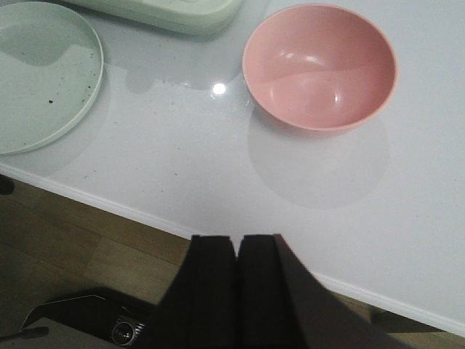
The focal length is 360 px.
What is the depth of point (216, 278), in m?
0.088
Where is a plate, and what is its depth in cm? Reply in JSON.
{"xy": [51, 47], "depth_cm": 39.5}
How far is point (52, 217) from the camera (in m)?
1.159
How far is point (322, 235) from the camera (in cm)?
32.1
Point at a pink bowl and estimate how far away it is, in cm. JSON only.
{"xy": [318, 65], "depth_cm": 36.4}
